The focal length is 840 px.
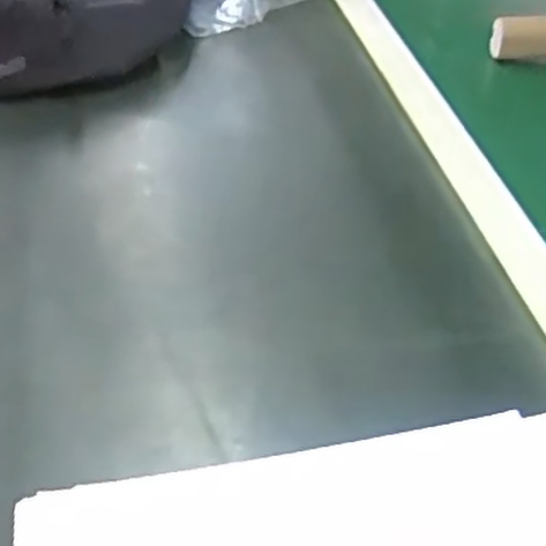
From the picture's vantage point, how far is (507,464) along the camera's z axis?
15.50 inches

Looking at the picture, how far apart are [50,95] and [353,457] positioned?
36.6 centimetres

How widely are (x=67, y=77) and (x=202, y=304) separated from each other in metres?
0.242

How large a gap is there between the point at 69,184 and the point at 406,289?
22.6 centimetres

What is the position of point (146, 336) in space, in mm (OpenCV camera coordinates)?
(-66, 33, 446)

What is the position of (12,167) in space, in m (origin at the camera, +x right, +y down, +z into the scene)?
(-0.168, -0.068, 0.551)

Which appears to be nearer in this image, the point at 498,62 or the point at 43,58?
the point at 43,58

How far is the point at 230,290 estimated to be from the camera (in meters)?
0.470

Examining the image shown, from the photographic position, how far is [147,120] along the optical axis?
0.590 meters

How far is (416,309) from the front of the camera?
0.451 m

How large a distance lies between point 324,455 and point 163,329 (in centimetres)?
11.9

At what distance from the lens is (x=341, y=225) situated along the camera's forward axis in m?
0.501

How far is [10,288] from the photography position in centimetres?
46.8

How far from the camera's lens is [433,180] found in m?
0.530

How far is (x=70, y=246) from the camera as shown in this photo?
49.5 cm

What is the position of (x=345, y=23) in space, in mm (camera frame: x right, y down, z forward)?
(59, -203, 673)

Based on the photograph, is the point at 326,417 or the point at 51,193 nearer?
the point at 326,417

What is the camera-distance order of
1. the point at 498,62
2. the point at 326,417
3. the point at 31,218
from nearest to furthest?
the point at 326,417
the point at 31,218
the point at 498,62

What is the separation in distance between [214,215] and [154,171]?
59 mm

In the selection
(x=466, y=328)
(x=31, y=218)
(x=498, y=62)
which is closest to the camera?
(x=466, y=328)

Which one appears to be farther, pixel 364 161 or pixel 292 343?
pixel 364 161

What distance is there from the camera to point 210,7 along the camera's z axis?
27.29 inches

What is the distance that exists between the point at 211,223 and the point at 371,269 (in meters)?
0.102
